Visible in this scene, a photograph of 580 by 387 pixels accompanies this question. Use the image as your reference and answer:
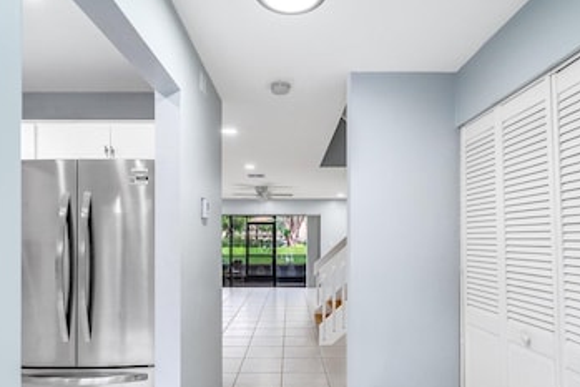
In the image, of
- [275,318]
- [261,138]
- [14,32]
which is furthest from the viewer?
[275,318]

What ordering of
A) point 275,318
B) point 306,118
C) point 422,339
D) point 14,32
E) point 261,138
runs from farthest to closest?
point 275,318 > point 261,138 > point 306,118 > point 422,339 > point 14,32

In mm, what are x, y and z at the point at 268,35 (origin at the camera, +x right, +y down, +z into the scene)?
(-117, -851, 2376)

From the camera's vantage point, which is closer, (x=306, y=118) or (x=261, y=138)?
(x=306, y=118)

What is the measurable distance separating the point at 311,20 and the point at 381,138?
3.15 ft

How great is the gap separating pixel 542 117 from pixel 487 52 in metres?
0.66

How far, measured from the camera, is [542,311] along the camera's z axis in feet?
6.29

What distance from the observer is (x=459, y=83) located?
2.85 m

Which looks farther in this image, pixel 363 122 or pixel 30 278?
pixel 363 122

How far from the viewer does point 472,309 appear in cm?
258

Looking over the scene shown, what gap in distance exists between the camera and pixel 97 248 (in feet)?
7.38

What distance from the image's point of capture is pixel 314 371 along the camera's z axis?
4.29 metres

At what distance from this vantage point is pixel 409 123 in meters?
2.88

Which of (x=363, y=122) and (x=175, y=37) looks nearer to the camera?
(x=175, y=37)

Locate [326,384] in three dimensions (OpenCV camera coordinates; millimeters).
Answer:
(363, 1899, 3870)

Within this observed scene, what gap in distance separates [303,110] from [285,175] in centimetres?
345

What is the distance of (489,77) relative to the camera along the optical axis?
8.03 ft

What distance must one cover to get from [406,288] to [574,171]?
4.26ft

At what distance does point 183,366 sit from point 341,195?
8.22 meters

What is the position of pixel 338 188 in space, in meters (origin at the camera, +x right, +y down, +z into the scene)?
(1.03, -0.05, 8.80)

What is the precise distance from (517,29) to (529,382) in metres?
1.79

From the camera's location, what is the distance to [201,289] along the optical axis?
2581 mm

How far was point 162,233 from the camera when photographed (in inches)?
84.0
